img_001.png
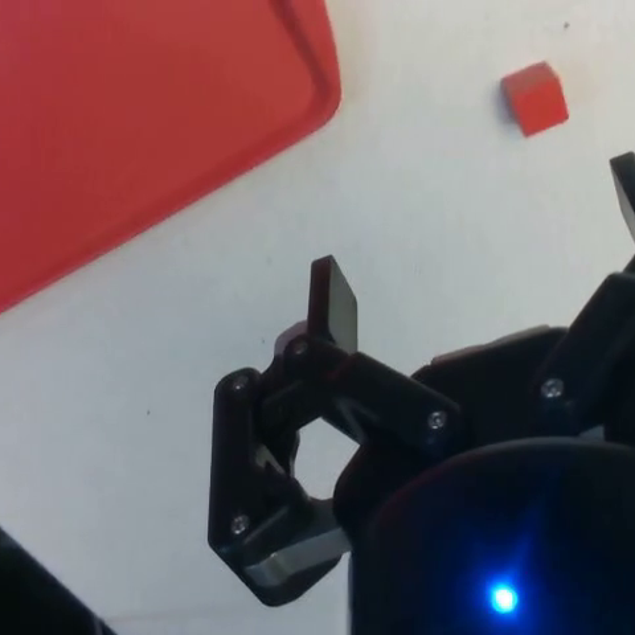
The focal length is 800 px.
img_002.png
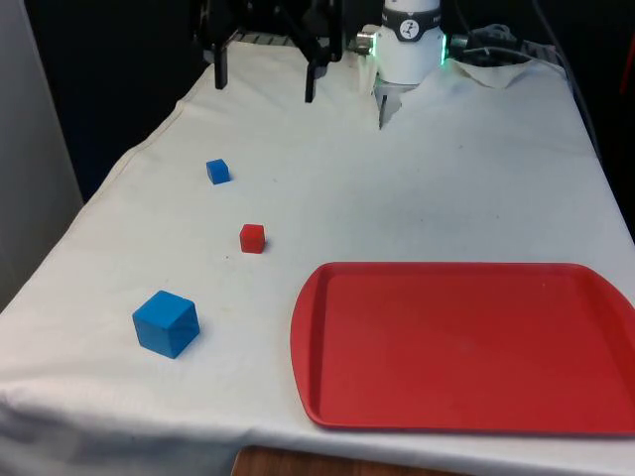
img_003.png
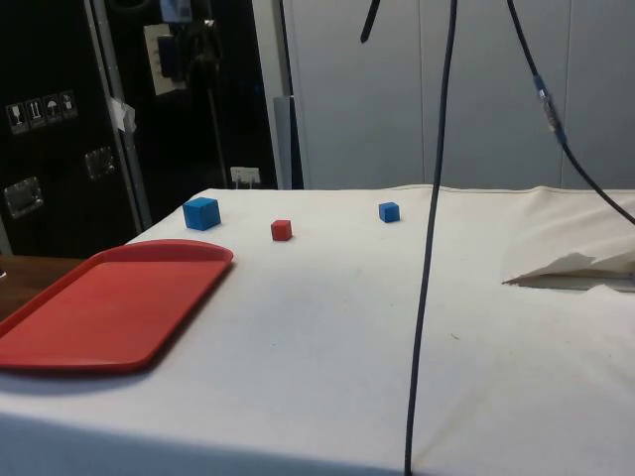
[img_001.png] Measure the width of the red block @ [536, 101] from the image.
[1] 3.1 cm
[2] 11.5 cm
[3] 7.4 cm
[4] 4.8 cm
[1] 3.1 cm
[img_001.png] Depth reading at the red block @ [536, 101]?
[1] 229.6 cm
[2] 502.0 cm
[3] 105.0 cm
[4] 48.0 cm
[4] 48.0 cm
